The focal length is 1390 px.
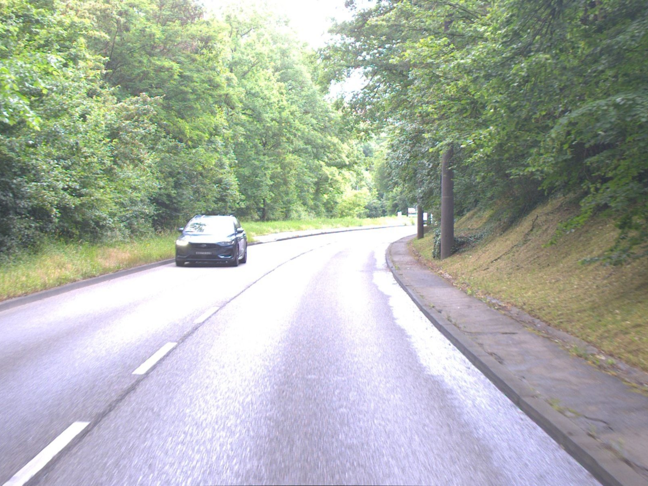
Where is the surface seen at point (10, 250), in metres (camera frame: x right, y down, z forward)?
(-6.52, 0.16, 28.84)

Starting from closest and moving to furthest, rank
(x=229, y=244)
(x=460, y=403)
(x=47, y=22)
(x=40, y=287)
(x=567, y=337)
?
1. (x=460, y=403)
2. (x=567, y=337)
3. (x=40, y=287)
4. (x=47, y=22)
5. (x=229, y=244)

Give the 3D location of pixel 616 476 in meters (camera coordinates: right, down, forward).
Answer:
(1.63, 1.29, 7.77)

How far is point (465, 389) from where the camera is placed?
12.4 metres

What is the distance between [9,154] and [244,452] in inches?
781

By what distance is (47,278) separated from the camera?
2488 centimetres

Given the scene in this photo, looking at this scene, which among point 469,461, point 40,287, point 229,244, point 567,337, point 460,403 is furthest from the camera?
point 229,244

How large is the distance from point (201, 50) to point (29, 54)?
1036 inches

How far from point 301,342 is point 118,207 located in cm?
1896

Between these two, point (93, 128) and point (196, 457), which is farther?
point (93, 128)

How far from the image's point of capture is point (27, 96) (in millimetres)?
24389

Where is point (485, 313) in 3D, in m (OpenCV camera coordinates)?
(2.30, 1.00, 19.80)

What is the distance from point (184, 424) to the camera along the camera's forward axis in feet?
33.2

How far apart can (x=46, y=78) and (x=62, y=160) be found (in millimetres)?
7354

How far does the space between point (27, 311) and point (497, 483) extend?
14594mm

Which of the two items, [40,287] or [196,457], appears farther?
[40,287]

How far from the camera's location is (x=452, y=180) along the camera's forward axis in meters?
40.7

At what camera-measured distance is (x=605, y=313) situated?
1691 centimetres

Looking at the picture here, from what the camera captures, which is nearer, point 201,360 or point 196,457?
point 196,457

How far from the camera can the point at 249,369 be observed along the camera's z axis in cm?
1368

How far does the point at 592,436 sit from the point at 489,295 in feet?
47.8

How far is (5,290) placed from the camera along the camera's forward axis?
22153 mm

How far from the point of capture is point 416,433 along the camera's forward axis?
973cm
